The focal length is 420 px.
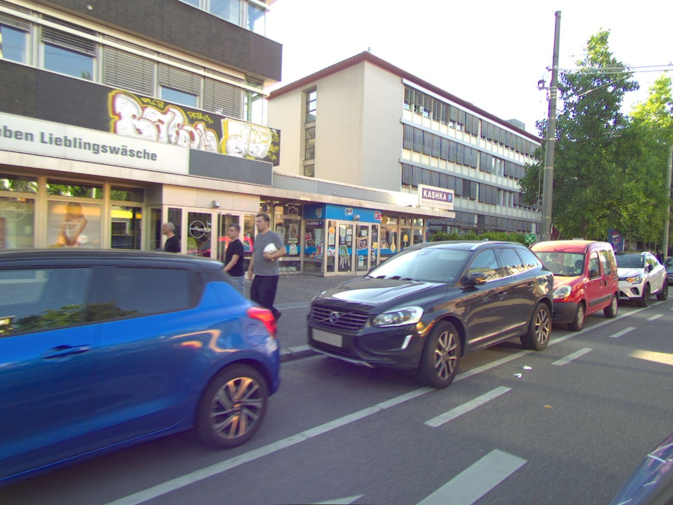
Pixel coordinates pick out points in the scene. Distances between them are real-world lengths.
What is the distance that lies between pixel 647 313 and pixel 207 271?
441 inches

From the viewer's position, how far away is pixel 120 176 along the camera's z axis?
10.8 metres

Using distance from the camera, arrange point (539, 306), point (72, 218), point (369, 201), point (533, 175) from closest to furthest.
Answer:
point (539, 306), point (72, 218), point (369, 201), point (533, 175)

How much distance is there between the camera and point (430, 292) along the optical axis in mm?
4793

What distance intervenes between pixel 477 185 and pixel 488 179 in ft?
7.13

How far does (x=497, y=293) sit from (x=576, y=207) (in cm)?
2333

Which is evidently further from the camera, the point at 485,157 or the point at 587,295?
the point at 485,157

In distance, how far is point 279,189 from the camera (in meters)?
14.2

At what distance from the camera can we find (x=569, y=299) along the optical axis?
317 inches

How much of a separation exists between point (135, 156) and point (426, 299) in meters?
9.65

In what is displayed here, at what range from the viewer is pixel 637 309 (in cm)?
1123

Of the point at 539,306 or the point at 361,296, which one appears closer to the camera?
the point at 361,296

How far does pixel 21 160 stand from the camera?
9.20m

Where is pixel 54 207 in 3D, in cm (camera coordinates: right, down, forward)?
(-761, -116, 1108)

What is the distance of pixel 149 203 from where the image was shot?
12.4 metres

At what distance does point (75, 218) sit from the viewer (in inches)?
450

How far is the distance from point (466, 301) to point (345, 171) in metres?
29.7

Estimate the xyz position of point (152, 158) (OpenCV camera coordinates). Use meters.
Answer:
(-5.10, -2.52, 11.43)

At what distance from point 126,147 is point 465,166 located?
3809cm

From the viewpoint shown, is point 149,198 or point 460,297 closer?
point 460,297

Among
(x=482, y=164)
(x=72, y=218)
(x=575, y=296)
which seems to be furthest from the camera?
(x=482, y=164)

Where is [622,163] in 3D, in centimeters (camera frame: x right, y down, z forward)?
(1710, -515, 2541)

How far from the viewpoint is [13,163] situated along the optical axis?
30.0 feet
